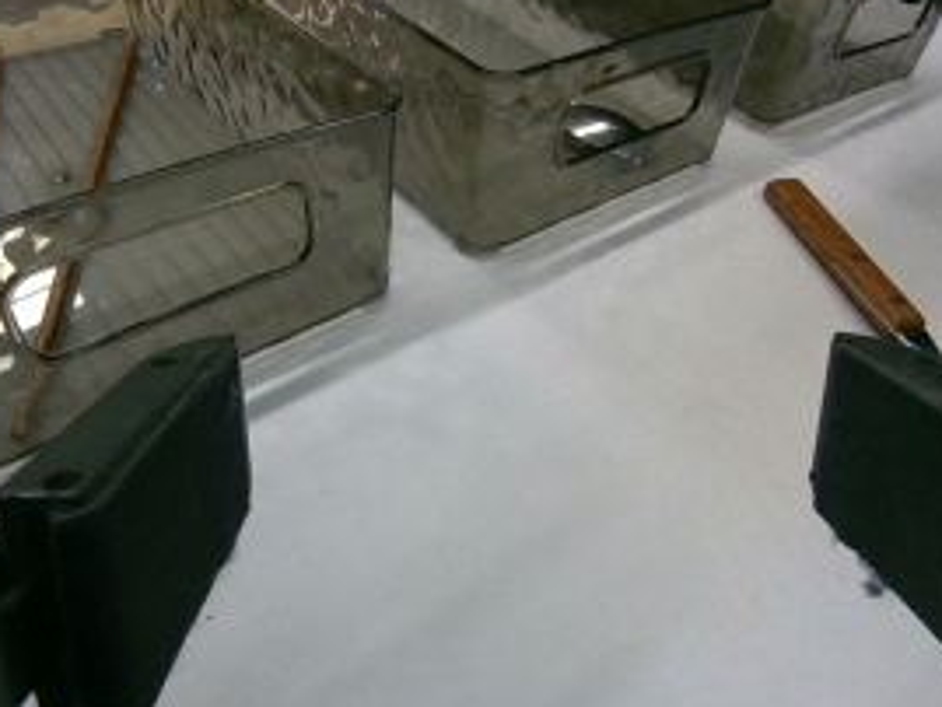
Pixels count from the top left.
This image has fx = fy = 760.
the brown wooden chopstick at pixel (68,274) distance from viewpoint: 26.2 centimetres
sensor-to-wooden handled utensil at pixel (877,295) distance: 28.2 centimetres
